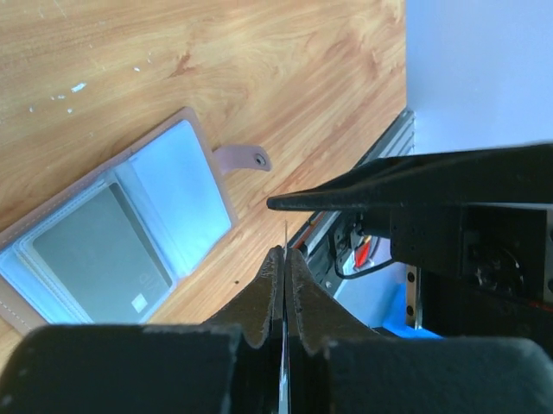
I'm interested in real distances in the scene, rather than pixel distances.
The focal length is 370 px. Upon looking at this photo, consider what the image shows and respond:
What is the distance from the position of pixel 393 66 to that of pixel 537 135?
30.1 cm

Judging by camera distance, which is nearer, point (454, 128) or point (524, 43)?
point (524, 43)

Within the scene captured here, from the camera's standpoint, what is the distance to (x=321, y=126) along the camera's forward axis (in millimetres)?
425

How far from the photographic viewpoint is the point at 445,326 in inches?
7.56

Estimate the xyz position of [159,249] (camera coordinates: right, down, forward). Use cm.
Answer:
(-7.6, 2.8, 24.5)

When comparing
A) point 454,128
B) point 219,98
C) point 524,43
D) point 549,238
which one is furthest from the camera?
point 454,128

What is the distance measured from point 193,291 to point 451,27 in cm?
62.2

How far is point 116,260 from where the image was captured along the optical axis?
0.717 feet

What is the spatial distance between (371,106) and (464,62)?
24.6cm

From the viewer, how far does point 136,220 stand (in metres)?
0.227

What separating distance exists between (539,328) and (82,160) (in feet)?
0.751

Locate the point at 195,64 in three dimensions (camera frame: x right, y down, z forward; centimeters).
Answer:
(-5.5, -9.8, 25.8)

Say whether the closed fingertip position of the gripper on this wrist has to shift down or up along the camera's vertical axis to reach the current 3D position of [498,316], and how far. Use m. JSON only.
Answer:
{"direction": "down", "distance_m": 0.029}

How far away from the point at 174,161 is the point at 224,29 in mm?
109

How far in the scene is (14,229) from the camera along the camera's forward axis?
18.0 cm

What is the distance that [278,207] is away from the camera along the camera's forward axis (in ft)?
0.583

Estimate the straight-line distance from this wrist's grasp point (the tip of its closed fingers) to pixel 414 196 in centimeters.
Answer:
5.9

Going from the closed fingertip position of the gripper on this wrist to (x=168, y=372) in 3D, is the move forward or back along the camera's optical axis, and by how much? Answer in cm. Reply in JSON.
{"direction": "back", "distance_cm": 11.8}

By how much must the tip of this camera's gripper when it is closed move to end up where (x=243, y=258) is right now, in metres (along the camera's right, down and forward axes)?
(-0.033, 0.028, 0.190)

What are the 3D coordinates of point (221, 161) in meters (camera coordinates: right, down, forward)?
(-0.042, -0.035, 0.291)

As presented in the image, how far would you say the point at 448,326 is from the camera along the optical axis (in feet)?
0.622

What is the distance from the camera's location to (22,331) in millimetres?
191

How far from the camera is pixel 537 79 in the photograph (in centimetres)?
60.6

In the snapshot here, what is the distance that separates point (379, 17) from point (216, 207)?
0.405 meters

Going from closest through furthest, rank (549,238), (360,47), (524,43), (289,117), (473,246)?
(549,238) → (473,246) → (289,117) → (360,47) → (524,43)

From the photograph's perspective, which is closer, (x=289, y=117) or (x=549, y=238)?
(x=549, y=238)
